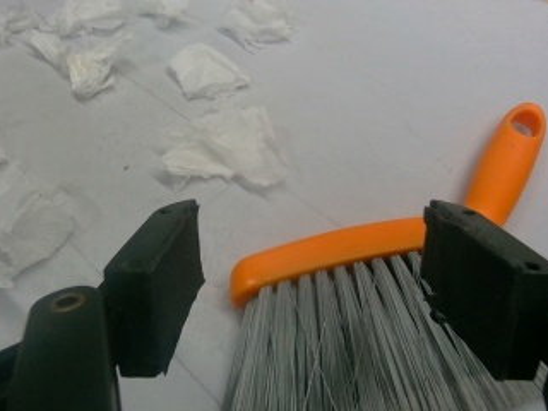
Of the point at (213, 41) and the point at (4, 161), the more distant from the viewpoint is the point at (213, 41).
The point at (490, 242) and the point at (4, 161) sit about 22.7 centimetres from each other.
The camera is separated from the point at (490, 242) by 7.5 centimetres.
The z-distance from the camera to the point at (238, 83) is 23.6 centimetres.
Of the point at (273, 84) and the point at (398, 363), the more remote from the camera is the point at (273, 84).
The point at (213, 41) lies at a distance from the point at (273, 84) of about 6.4 centimetres.
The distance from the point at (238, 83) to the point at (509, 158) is 16.0 centimetres.
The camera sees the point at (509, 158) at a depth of 18.7 centimetres.
